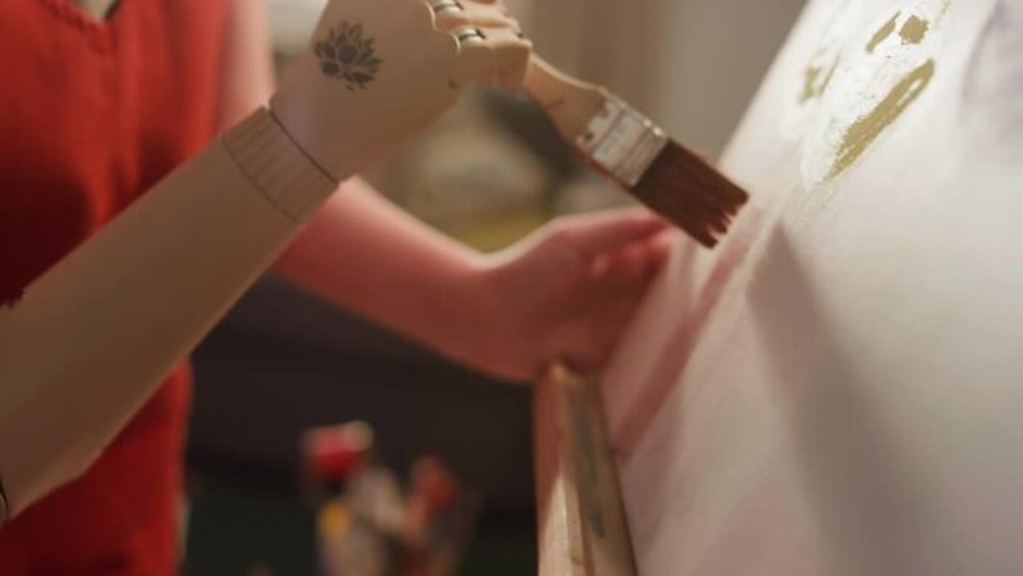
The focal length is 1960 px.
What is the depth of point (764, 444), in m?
0.834
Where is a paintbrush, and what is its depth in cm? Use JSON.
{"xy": [636, 154], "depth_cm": 99.7}
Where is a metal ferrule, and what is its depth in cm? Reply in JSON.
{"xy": [621, 141], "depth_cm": 99.8}
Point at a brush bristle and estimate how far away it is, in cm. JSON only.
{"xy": [690, 194], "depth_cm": 99.9}
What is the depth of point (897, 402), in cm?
76.0
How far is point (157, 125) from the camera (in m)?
1.069
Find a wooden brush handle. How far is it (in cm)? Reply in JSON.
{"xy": [564, 96], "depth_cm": 100.6}
